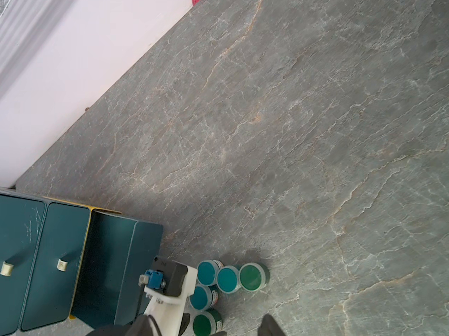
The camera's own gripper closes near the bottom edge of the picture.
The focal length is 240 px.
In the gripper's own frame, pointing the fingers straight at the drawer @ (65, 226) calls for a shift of 229 millimetres to the left and 130 millimetres down.
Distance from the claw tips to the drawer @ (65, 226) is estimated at 373 millimetres.
